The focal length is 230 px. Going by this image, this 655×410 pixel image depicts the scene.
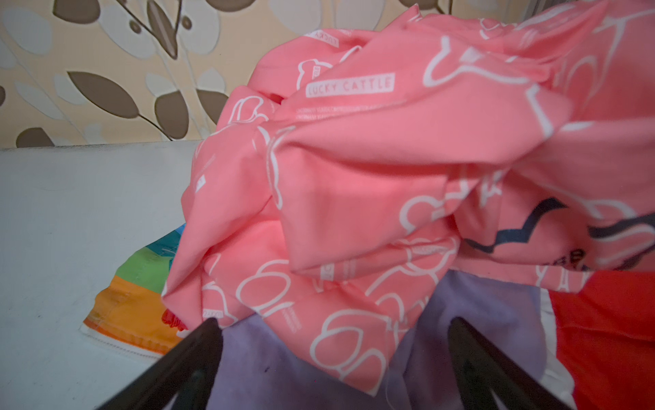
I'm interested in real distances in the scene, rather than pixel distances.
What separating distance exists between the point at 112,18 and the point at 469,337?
1.855ft

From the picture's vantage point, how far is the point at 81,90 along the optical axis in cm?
40.6

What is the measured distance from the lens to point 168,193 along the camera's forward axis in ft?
1.071

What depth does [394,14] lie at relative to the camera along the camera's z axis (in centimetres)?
35.8

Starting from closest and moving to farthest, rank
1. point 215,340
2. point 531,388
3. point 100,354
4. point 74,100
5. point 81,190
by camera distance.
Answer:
1. point 531,388
2. point 215,340
3. point 100,354
4. point 81,190
5. point 74,100

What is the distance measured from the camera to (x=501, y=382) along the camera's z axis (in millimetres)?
65

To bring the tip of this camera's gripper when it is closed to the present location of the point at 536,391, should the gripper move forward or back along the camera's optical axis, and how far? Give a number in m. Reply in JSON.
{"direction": "back", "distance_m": 0.035}

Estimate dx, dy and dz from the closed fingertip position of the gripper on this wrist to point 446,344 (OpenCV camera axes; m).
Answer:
(0.080, 0.043, 0.065)

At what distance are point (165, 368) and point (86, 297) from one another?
0.241 m

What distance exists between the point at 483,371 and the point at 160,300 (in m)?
0.244

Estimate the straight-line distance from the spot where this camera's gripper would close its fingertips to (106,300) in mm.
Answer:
234

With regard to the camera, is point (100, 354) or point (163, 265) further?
point (163, 265)

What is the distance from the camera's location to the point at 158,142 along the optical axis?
0.475 metres

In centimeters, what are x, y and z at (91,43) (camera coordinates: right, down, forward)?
(-38.7, -23.6, 37.0)

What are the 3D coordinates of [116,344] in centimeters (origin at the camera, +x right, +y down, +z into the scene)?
(-17.3, 10.8, 18.4)

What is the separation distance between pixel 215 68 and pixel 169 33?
2.98 inches

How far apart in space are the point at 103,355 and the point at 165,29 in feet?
1.395

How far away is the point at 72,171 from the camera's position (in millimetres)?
378

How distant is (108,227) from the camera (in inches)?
11.10

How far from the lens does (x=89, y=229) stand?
0.280 m

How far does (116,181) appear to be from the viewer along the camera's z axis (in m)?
0.352

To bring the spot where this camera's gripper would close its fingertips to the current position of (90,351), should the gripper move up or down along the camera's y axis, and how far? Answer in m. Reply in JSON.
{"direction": "down", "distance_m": 0.062}

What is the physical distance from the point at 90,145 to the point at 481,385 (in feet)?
2.150

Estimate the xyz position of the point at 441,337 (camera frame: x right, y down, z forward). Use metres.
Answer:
(0.078, 0.091, 0.163)

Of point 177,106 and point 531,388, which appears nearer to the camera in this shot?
point 531,388

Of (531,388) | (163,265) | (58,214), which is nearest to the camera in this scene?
(531,388)

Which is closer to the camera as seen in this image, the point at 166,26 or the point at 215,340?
the point at 215,340
